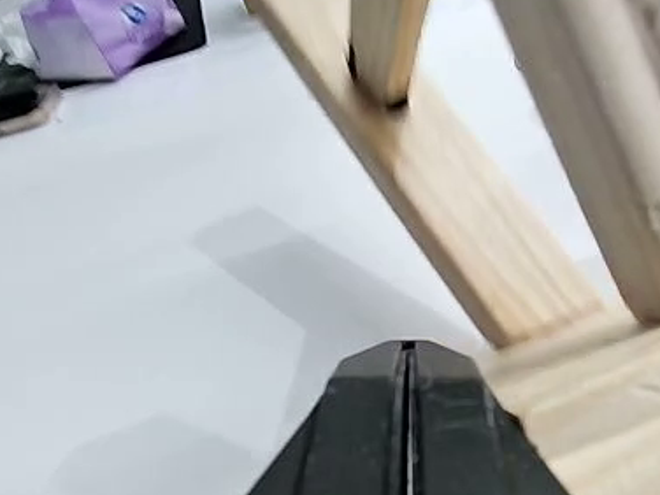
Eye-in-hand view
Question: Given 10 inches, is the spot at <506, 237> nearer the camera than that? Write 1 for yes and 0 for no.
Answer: 1

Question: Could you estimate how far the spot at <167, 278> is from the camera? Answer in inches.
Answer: Around 12.0 inches

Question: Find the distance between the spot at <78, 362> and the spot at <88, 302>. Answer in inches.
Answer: Around 1.7 inches

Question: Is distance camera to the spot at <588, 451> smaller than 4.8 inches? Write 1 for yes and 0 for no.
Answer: 1

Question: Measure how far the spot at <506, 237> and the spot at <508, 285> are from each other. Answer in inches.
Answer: Around 0.7 inches

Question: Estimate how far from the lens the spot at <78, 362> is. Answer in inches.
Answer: Around 10.7 inches

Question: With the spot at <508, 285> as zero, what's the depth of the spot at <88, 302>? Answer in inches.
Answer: Around 5.9 inches

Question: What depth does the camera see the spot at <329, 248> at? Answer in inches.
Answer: Around 11.4 inches

